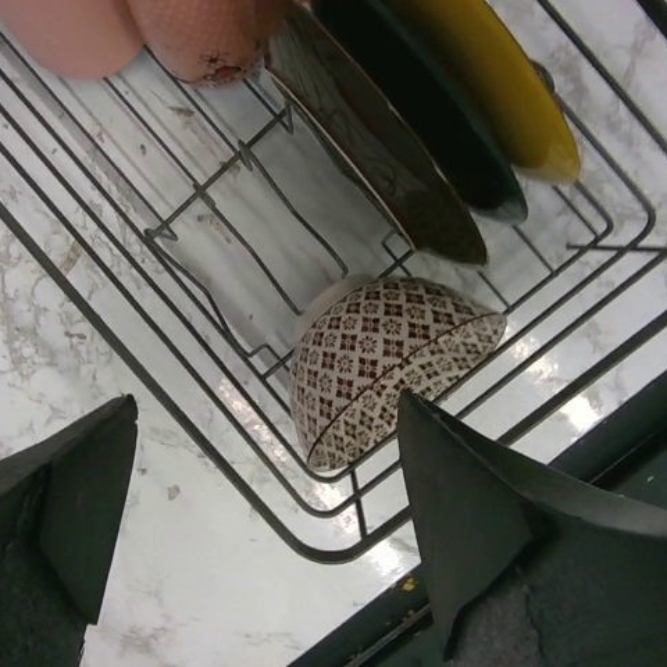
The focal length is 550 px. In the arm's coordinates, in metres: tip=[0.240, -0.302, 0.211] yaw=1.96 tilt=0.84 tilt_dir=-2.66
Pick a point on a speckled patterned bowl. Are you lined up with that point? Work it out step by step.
Speckled patterned bowl: pixel (400, 334)
Spot straight below the gripper: (291, 367)
Error right in the image ≈ 0.046 m
Error up in the image ≈ 0.016 m
Image right, in the arm's axes = (cos(yaw), sin(yaw)) = (cos(1.96), sin(1.96)) = (-0.379, 0.925)
Image up, in the arm's axes = (-sin(yaw), cos(yaw)) = (-0.925, -0.379)
Move = error right × image right + error up × image up = 0.046 × (-0.379, 0.925) + 0.016 × (-0.925, -0.379) = (-0.032, 0.036) m
Target = tip + move = (0.240, -0.302) + (-0.032, 0.036) = (0.208, -0.266) m
Distance to move = √((-0.032)² + 0.036²) = 0.048 m
Lined up (within 0.02 m)? 0.048 ≥ 0.02, so no
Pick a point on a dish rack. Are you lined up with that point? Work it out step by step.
Dish rack: pixel (612, 253)
Spot straight below the gripper: (291, 367)
Error right in the image ≈ 0.184 m
Error up in the image ≈ 0.059 m
Image right, in the arm's axes = (cos(yaw), sin(yaw)) = (cos(1.96), sin(1.96)) = (-0.379, 0.925)
Image up, in the arm's axes = (-sin(yaw), cos(yaw)) = (-0.925, -0.379)
Move = error right × image right + error up × image up = 0.184 × (-0.379, 0.925) + 0.059 × (-0.925, -0.379) = (-0.124, 0.148) m
Target = tip + move = (0.240, -0.302) + (-0.124, 0.148) = (0.116, -0.154) m
Distance to move = √((-0.124)² + 0.148²) = 0.193 m
Lined up (within 0.02 m)? 0.193 ≥ 0.02, so no
